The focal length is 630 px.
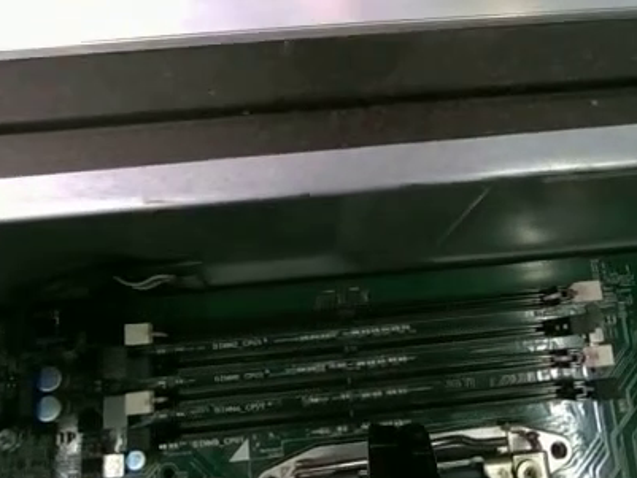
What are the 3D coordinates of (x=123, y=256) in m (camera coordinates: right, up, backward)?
(-0.051, -0.004, -0.169)

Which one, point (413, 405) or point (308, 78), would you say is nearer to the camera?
point (308, 78)

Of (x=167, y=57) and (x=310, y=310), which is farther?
(x=310, y=310)

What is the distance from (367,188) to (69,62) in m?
0.04

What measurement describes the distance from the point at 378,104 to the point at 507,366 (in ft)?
0.53

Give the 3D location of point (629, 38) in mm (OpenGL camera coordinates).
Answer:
(37, 24, -71)

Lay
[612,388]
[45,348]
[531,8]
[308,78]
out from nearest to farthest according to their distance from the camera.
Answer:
[308,78], [612,388], [45,348], [531,8]

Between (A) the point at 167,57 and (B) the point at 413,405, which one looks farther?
(B) the point at 413,405

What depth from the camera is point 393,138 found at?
2.79 inches

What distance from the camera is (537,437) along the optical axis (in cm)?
20.3

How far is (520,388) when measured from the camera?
20.8 centimetres

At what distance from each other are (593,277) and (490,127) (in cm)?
16.6

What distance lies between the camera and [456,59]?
0.233 feet

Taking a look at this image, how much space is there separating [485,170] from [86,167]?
0.146ft

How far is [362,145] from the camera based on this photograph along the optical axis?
0.07 meters

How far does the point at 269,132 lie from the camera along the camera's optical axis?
0.07 m

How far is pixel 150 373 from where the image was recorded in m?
0.20

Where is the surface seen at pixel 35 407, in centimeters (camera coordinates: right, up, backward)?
(-9.1, -5.4, -21.1)

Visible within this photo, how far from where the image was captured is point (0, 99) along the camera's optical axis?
0.233 ft

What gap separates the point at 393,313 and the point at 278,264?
0.05 metres

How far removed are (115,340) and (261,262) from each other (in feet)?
0.21

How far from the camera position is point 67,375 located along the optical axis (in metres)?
0.21

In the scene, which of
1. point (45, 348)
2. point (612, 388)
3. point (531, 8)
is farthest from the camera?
point (531, 8)
